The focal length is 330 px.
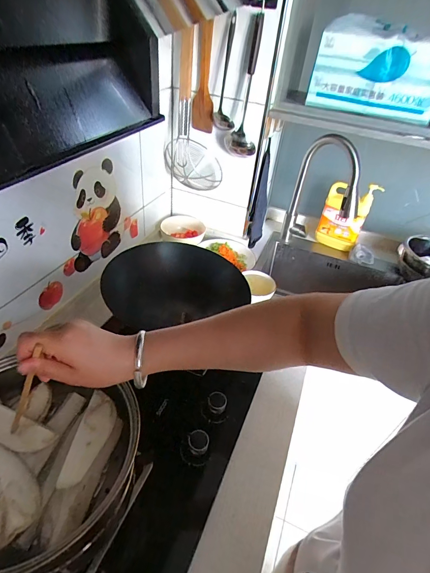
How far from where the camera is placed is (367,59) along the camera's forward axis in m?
0.88

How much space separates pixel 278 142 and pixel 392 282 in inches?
27.33

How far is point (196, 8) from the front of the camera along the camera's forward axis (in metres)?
0.83

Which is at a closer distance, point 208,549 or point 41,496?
point 41,496

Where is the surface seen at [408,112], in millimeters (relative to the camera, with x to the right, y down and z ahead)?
(521, -468, 877)

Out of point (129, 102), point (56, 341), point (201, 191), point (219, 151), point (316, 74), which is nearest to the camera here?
point (56, 341)

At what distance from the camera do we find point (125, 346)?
1.219 feet

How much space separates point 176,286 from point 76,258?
10.86 inches

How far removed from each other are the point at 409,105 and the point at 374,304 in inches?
33.41

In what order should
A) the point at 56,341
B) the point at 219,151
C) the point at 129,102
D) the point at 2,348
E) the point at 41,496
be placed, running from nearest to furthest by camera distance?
the point at 56,341
the point at 41,496
the point at 2,348
the point at 129,102
the point at 219,151

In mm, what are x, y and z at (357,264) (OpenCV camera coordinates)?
(551, -83, 1257)

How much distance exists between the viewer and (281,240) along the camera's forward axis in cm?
130.9

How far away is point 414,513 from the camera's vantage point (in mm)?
206

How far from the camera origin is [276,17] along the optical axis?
887 millimetres

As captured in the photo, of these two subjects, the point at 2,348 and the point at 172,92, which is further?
the point at 172,92

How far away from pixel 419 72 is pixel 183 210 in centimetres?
80.3

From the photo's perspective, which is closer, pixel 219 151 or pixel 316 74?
pixel 316 74

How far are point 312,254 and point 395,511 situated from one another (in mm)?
1138

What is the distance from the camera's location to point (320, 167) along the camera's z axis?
3.808ft

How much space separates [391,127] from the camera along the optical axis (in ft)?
2.88

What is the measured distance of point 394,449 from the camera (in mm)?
247

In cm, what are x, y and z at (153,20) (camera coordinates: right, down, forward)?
(-16.7, -72.6, 89.2)

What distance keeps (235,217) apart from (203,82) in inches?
17.09
